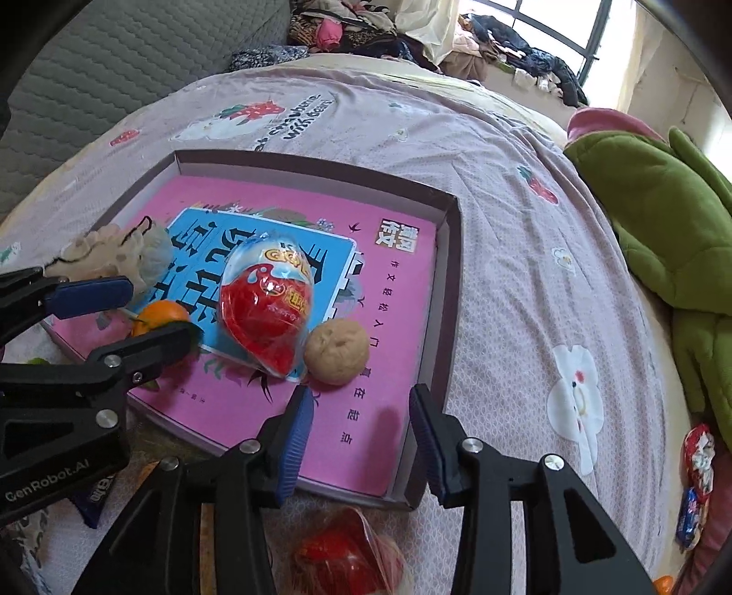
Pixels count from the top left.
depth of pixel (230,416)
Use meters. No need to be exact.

I'd estimate 0.13m.

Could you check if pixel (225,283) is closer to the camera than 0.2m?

yes

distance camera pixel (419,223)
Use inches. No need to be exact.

Maybe 9in.

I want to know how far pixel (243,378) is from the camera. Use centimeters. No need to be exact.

Looks like 14cm.

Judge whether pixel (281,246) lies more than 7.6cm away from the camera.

yes

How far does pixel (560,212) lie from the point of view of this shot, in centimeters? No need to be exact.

Estimated at 29cm.

